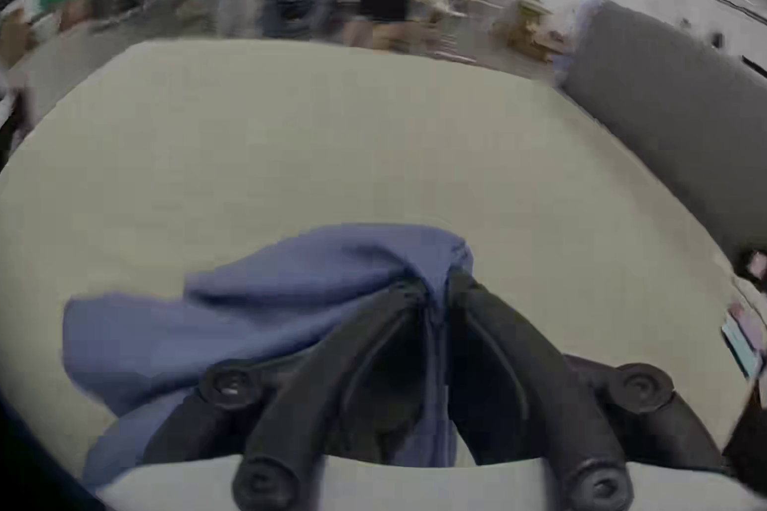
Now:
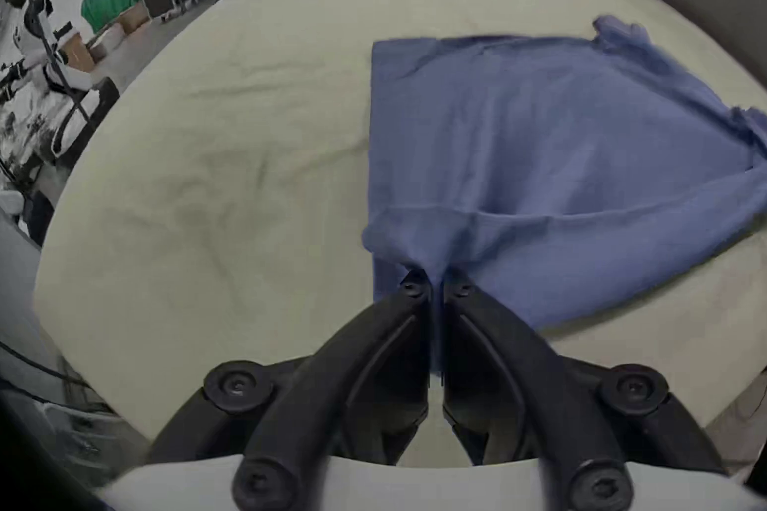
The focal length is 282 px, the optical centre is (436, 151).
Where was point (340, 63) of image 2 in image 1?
[217, 242]
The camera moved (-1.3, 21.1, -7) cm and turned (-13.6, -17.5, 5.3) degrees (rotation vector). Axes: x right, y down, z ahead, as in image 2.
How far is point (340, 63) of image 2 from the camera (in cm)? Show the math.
Match in image 1: (217, 242)
Lens distortion: too large to triangulate
Estimated depth ≈ 44.5 cm
